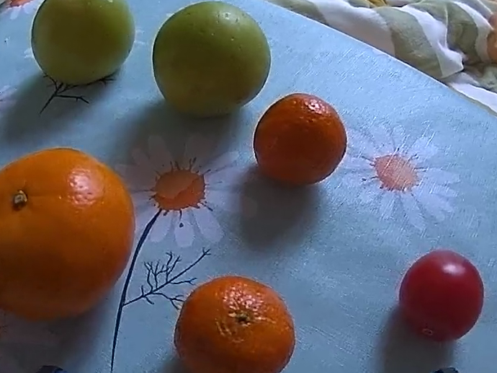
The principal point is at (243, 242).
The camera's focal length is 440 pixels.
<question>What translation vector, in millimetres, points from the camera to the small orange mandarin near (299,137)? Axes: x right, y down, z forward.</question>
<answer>(20, -43, 161)</answer>
